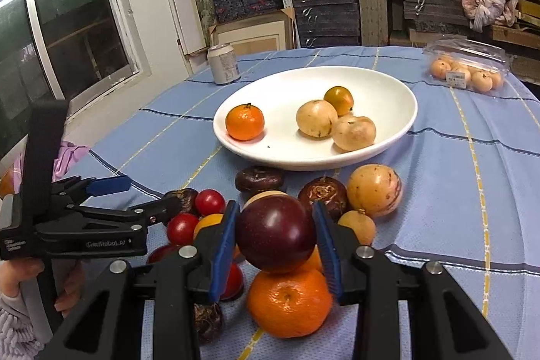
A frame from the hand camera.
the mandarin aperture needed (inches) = 1.8
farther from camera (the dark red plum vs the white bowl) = white bowl
